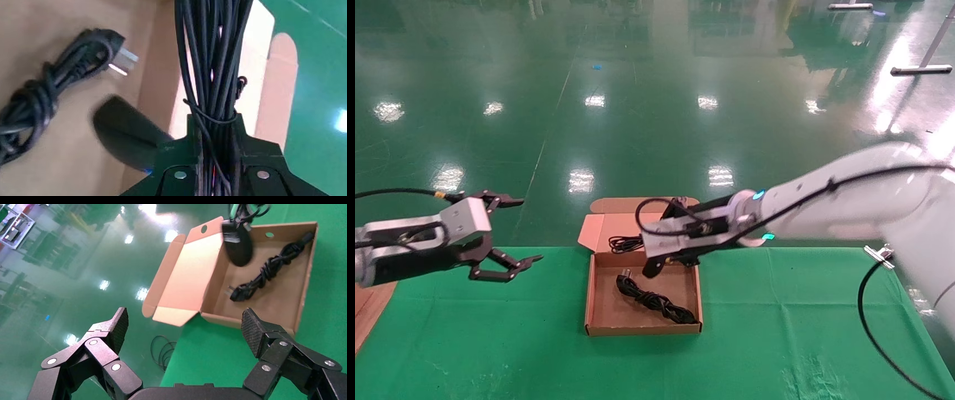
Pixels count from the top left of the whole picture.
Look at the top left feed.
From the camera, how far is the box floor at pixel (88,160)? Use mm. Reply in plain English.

The z-distance from the camera to the box floor at pixel (88,160) is 336 mm.

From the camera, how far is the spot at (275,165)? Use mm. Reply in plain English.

The z-distance from the camera to the spot at (275,165) is 116 mm.

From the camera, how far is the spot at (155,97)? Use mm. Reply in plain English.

The z-distance from the camera to the spot at (155,97) is 351 mm.

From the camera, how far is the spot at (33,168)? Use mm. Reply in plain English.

The z-distance from the camera to the spot at (33,168) is 310 mm.

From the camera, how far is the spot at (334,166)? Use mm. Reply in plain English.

The z-distance from the camera to the spot at (334,166) is 553 mm.

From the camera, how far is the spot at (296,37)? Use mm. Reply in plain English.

The z-distance from the camera to the spot at (296,37) is 508 mm.

